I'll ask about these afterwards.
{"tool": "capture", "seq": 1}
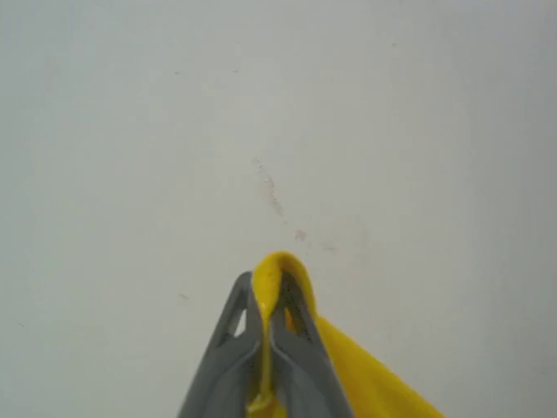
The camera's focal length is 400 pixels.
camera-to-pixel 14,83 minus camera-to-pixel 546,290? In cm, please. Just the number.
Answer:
-18.2
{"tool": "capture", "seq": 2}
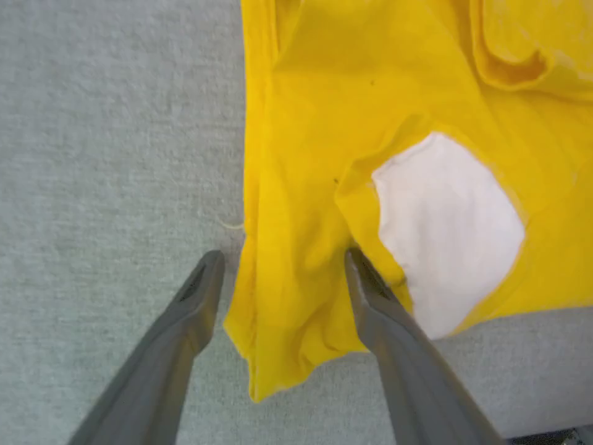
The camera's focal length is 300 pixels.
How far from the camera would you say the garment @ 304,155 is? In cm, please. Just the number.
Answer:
10.4
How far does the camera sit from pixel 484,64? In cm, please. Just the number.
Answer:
11.4
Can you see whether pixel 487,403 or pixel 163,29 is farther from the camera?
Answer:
pixel 487,403
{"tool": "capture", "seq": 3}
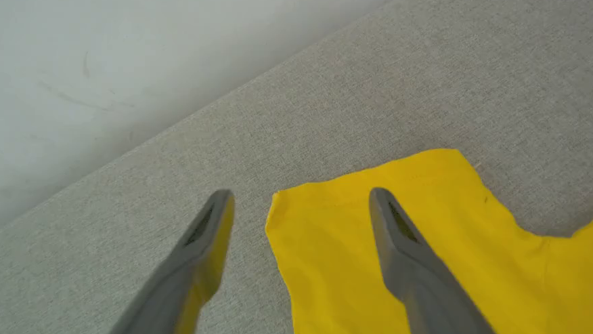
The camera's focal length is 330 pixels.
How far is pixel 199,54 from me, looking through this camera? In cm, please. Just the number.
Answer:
36.7
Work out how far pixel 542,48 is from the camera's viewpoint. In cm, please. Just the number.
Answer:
21.6
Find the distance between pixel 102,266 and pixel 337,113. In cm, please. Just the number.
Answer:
18.5
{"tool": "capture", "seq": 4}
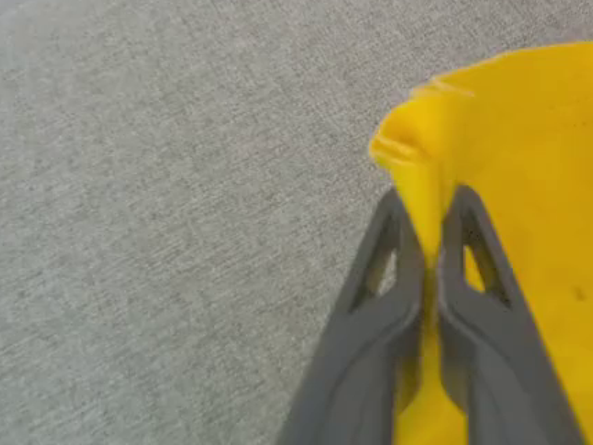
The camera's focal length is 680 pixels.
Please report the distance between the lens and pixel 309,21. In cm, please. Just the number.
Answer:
19.7
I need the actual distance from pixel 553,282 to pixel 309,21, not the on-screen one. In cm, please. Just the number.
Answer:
10.6
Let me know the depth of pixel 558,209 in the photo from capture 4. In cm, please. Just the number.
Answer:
14.0
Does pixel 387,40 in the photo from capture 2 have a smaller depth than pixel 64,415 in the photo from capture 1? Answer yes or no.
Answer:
yes
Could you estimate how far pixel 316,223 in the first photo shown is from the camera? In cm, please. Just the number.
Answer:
56.1
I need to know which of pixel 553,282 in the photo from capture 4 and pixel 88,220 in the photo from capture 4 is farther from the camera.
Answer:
pixel 88,220 in the photo from capture 4
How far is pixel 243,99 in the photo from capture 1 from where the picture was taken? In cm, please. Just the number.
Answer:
55.0
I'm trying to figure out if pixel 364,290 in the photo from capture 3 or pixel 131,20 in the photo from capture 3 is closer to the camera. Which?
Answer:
pixel 364,290 in the photo from capture 3
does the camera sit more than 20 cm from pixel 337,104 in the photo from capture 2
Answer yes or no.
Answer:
no
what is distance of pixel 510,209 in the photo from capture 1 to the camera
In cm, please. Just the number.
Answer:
65.4
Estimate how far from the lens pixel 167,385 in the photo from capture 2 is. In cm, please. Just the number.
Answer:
6.2
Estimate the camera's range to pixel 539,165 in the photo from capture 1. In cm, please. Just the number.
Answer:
67.7
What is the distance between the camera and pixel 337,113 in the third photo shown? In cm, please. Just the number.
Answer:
22.9
